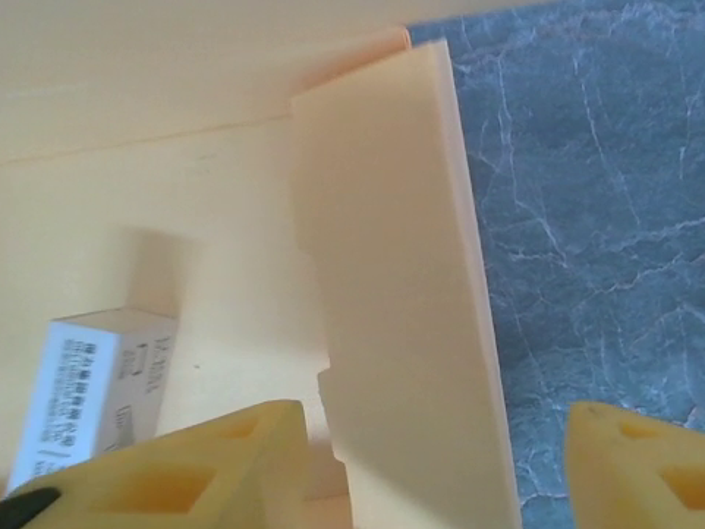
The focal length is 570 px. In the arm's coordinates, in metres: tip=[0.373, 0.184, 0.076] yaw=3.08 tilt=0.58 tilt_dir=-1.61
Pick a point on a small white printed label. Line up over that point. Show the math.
Small white printed label: pixel (100, 394)
Where the gripper would land: (438, 404)
Error right in the picture ≈ -0.071 m
Error up in the picture ≈ 0.000 m
Picture right, in the arm's axes = (cos(yaw), sin(yaw)) = (cos(3.08), sin(3.08)) = (-0.998, 0.062)
Picture up, in the arm's axes = (-sin(yaw), cos(yaw)) = (-0.062, -0.998)
Move = error right * picture right + error up * picture up = -0.071 * (-0.998, 0.062) + 0.000 * (-0.062, -0.998) = (0.071, -0.004) m
Goal = tip + move = (0.373, 0.184) + (0.071, -0.004) = (0.444, 0.180) m
Length of the move = sqrt(0.071^2 + (-0.004)^2) = 0.071 m
Lined up before moving (within 0.02 m)? 0.071 >= 0.02, so no
